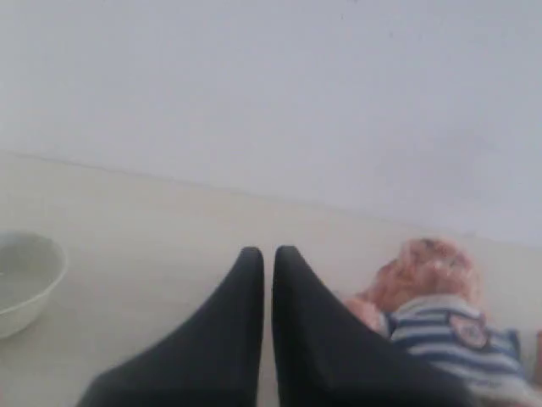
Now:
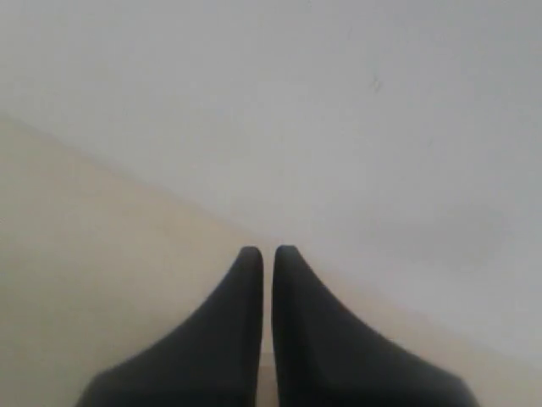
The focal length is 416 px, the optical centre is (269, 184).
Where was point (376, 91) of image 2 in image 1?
[348, 39]
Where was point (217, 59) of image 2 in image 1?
[207, 62]
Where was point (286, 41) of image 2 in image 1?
[259, 25]
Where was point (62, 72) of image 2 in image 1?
[82, 119]
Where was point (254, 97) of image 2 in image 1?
[247, 82]
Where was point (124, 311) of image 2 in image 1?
[193, 276]
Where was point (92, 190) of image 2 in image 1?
[135, 205]
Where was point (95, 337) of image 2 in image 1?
[175, 296]
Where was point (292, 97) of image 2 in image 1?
[280, 71]
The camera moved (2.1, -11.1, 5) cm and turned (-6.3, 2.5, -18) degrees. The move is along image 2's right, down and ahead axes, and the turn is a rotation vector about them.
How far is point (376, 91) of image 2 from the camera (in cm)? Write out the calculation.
In image 1: (348, 39)
Lens distortion: small
Without the rotation = (348, 39) rotated by (6.3, -2.5, 18) degrees = (382, 18)
Disparity in y = 18 − 91 = -73 px
Pixels from centre = 18 − 184 = -166 px
Depth = (focal length × move down − pixels from centre × move ahead) / disparity = (416 × (-11.1) − (-166) × 5) / (-73) = (-4617.6 − (-830)) / (-73) = -3787.6 / (-73) = 51.9 cm
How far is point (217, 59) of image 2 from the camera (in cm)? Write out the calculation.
In image 1: (207, 62)
Lens distortion: small
Without the rotation = (207, 62) rotated by (6.3, -2.5, 18) degrees = (236, -7)
Disparity in y = -7 − 59 = -66 px
Pixels from centre = -7 − 184 = -191 px
Depth = (focal length × move down − pixels from centre × move ahead) / disparity = (416 × (-11.1) − (-191) × 5) / (-66) = (-4617.6 − (-955)) / (-66) = -3662.6 / (-66) = 55.5 cm
